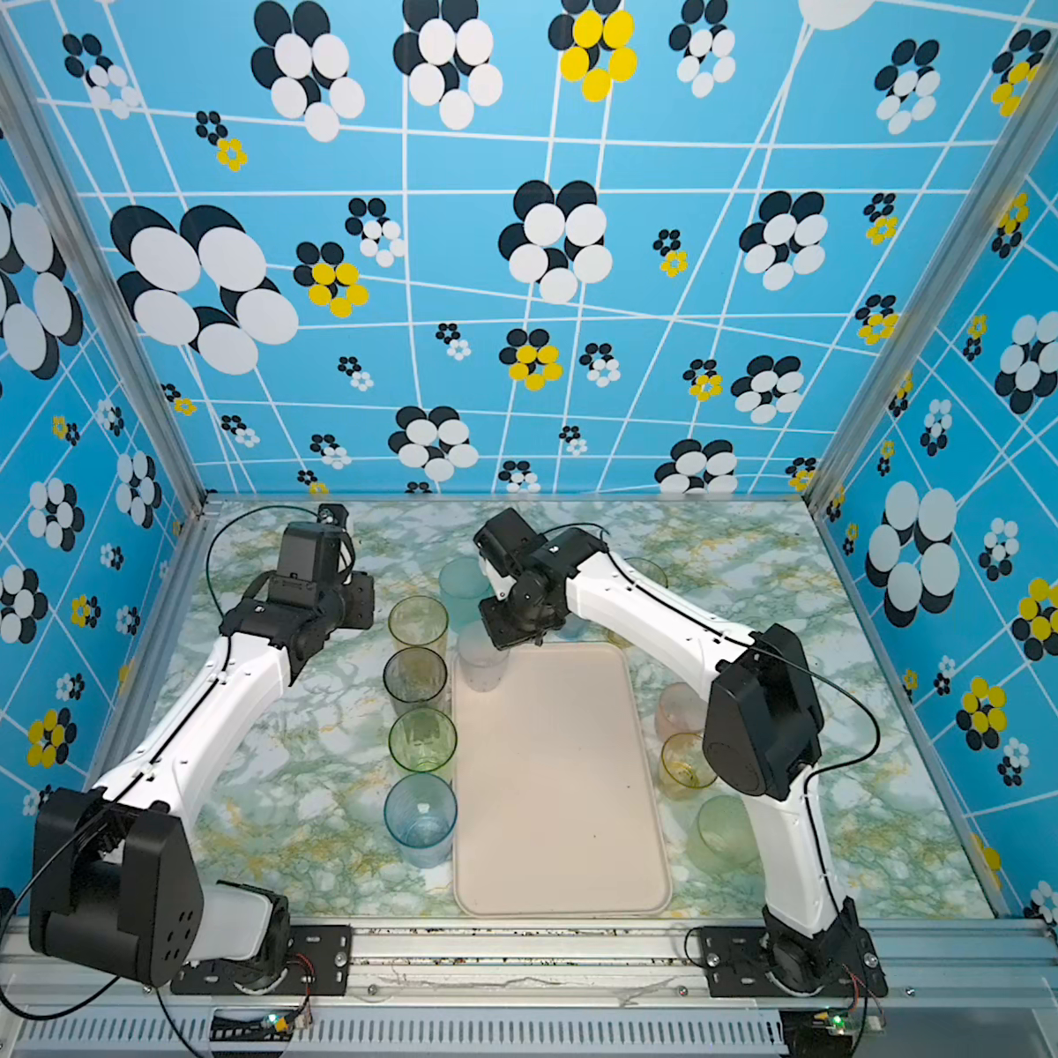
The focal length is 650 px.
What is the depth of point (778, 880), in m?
0.631
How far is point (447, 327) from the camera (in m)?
1.010
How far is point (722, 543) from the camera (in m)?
1.163
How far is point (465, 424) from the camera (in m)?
1.158
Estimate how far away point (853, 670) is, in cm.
99.5
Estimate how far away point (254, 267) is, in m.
0.928
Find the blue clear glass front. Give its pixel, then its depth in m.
(420, 818), 0.855 m
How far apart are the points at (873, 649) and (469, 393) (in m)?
0.786
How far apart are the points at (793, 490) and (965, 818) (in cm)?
61.0
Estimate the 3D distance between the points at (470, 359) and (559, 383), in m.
0.156
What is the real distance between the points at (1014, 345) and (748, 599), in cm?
48.3
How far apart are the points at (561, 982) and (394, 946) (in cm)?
19.9
